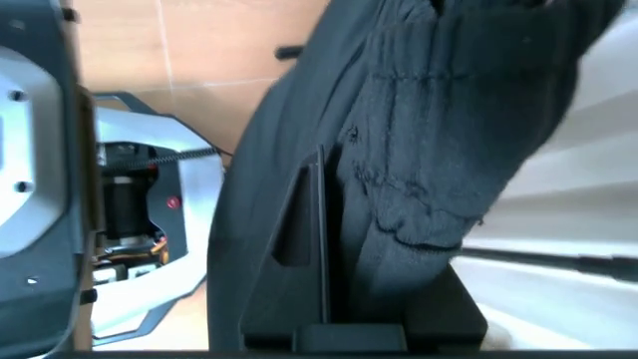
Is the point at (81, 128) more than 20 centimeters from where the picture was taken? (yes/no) Yes
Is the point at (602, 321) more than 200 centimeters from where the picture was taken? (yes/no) No
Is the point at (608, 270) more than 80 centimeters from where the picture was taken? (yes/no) No
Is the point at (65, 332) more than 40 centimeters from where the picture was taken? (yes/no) No
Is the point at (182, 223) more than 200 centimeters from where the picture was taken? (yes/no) No
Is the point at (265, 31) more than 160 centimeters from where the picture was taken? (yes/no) No
